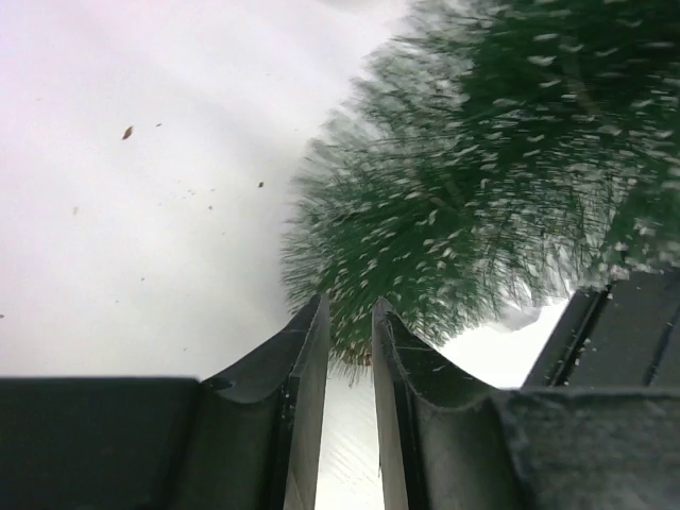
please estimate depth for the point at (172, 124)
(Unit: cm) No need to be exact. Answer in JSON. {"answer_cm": 39}
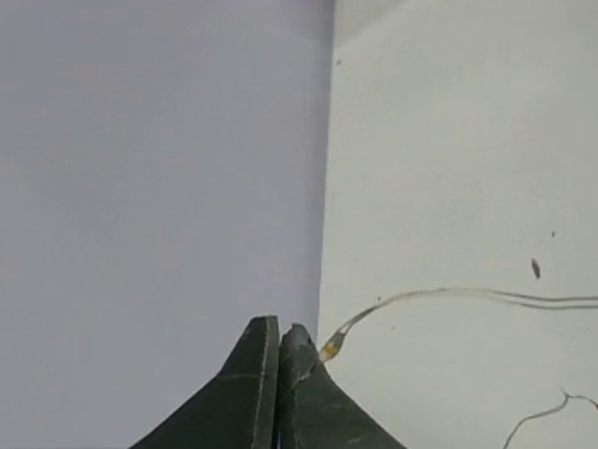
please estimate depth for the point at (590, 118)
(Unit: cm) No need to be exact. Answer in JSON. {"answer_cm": 45}
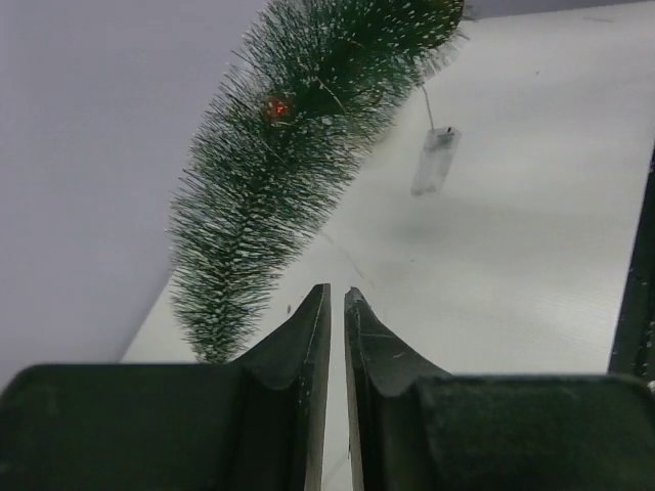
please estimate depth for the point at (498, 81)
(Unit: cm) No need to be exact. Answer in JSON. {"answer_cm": 67}
